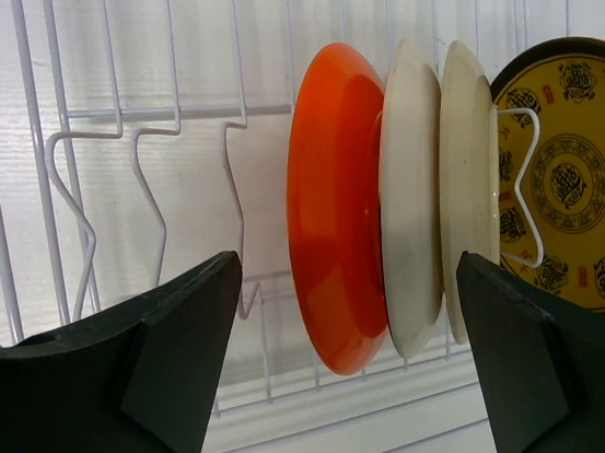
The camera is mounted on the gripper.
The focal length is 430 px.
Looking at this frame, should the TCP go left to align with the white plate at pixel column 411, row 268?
nope
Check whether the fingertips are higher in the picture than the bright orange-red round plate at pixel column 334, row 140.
nope
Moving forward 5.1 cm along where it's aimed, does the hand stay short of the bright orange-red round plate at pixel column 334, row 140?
nope
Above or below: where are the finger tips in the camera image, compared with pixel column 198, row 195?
below
